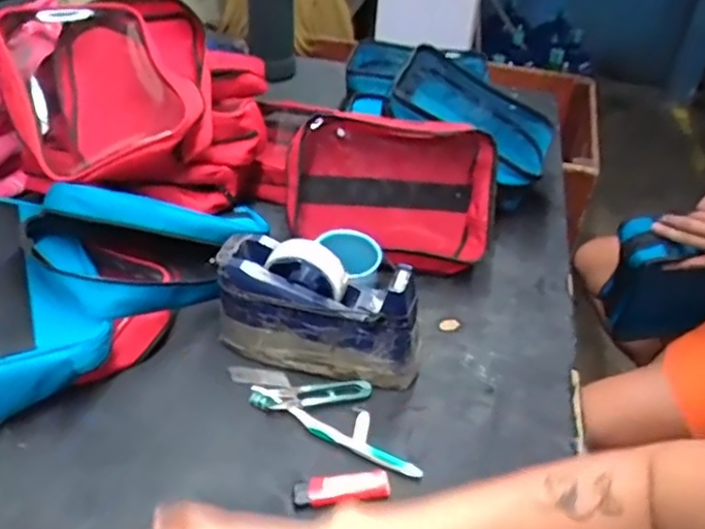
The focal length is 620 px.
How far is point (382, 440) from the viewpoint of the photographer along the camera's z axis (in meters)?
0.590

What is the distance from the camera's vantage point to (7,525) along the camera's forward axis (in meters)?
0.492

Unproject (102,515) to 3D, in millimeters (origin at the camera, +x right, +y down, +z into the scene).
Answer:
(-200, 200, 494)

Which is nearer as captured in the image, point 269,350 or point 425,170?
point 269,350

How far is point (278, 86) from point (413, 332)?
2.780ft

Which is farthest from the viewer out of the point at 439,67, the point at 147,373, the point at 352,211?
the point at 439,67

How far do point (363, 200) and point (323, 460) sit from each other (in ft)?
1.084

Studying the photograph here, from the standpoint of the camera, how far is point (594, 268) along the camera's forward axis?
121.1 centimetres

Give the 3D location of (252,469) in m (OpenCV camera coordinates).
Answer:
(-0.086, 0.176, 0.530)

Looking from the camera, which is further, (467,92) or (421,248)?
(467,92)

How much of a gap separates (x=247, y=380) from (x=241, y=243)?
139 millimetres

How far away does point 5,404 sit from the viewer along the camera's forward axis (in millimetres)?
527

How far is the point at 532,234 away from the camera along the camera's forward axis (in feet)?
2.859

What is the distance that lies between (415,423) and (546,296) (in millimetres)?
265

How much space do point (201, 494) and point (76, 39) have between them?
57.0cm

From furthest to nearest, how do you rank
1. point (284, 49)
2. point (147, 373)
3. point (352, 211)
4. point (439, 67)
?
point (284, 49) → point (439, 67) → point (352, 211) → point (147, 373)

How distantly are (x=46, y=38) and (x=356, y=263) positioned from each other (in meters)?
0.465

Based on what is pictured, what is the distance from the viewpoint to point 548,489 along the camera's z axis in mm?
359

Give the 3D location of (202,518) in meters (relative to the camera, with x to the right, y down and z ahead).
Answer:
(-0.090, 0.152, 0.370)

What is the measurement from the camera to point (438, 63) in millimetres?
910

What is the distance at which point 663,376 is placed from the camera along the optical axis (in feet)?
3.028

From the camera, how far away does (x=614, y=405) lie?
0.928 meters

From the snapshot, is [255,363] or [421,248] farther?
[421,248]
